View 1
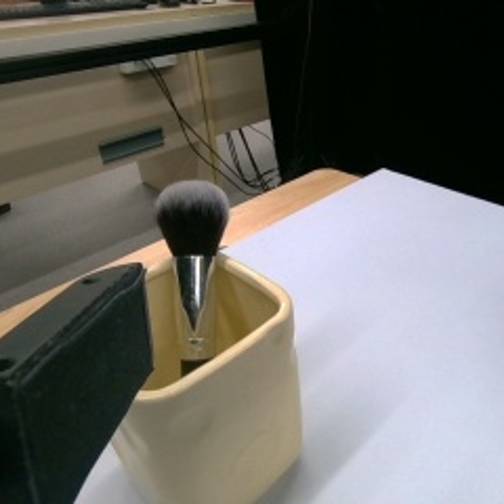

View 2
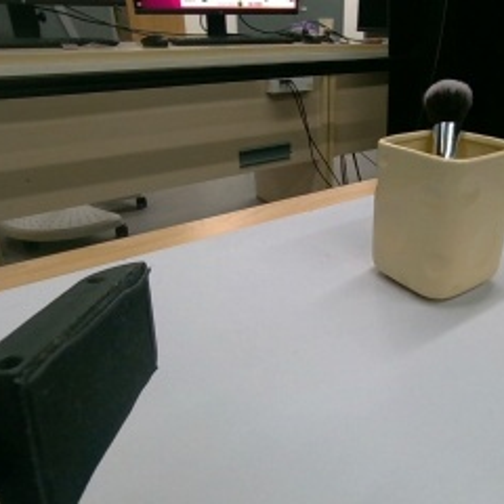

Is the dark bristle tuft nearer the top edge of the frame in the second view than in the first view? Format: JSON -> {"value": "yes"}
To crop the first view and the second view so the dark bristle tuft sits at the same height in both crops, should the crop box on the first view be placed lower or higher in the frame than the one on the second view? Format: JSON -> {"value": "lower"}
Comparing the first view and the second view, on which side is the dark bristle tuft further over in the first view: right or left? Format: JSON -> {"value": "left"}
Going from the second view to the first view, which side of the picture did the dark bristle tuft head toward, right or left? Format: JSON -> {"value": "left"}
